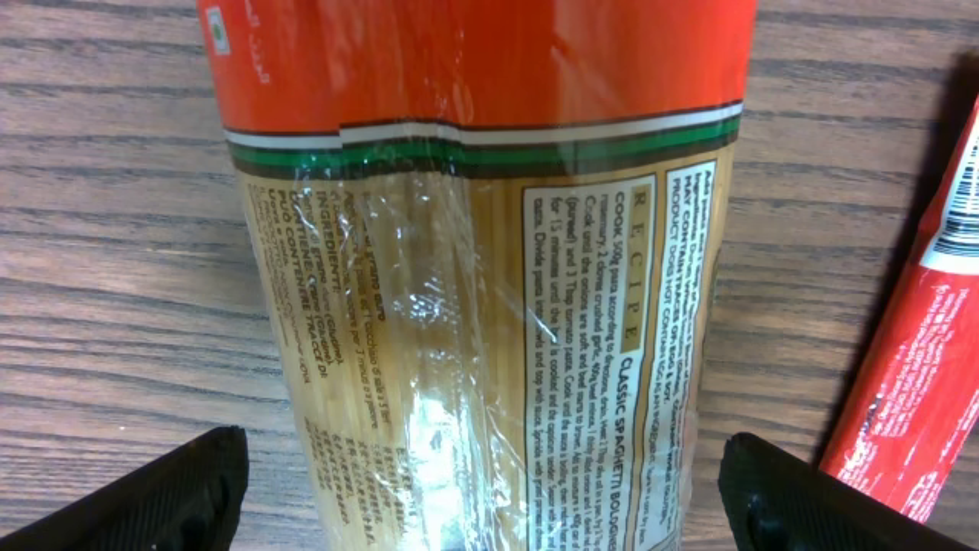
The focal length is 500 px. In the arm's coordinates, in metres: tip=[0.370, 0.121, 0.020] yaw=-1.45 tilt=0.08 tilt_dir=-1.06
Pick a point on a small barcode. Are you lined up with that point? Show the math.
Small barcode: pixel (953, 250)
Going straight down, the gripper lands at: (484, 455)
Error right in the image ~ 0.097 m
Error up in the image ~ 0.036 m
Image right, in the arm's axes = (cos(yaw), sin(yaw)) = (cos(-1.45), sin(-1.45)) = (0.121, -0.993)
Image up, in the arm's axes = (-sin(yaw), cos(yaw)) = (0.993, 0.121)
Move = error right * image right + error up * image up = 0.097 * (0.121, -0.993) + 0.036 * (0.993, 0.121) = (0.047, -0.092) m
Target = tip + move = (0.370, 0.121) + (0.047, -0.092) = (0.417, 0.029) m
Length of the move = sqrt(0.047**2 + (-0.092)**2) = 0.103 m
Lined up (within 0.02 m)? 0.103 >= 0.02, so no
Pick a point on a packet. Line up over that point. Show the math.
Packet: pixel (481, 143)
Going straight down, the gripper lands at: (484, 455)
Error right in the image ~ -0.001 m
Error up in the image ~ 0.061 m
Image right, in the arm's axes = (cos(yaw), sin(yaw)) = (cos(-1.45), sin(-1.45)) = (0.121, -0.993)
Image up, in the arm's axes = (-sin(yaw), cos(yaw)) = (0.993, 0.121)
Move = error right * image right + error up * image up = -0.001 * (0.121, -0.993) + 0.061 * (0.993, 0.121) = (0.060, 0.008) m
Target = tip + move = (0.370, 0.121) + (0.060, 0.008) = (0.430, 0.129) m
Length of the move = sqrt(0.060**2 + 0.008**2) = 0.061 m
Already lined up (within 0.02 m)? 0.061 >= 0.02, so no
